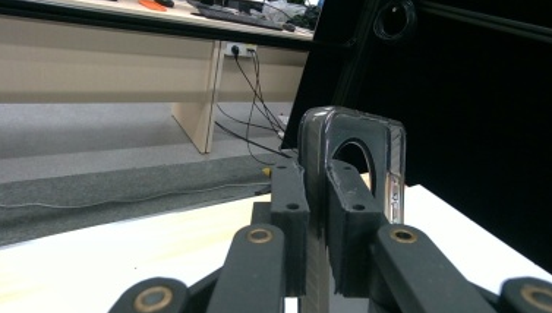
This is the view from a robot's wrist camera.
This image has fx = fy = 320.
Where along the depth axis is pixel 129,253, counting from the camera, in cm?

Approximately 41.2 centimetres.

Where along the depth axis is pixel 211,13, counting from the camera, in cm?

Approximately 153.0 centimetres.

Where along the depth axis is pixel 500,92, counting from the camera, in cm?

Approximately 103.1 centimetres.

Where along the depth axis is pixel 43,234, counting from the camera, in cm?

Approximately 120.0 centimetres.

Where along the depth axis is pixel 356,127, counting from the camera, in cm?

Approximately 12.3 centimetres.

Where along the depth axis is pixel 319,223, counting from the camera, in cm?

Approximately 10.0 centimetres.

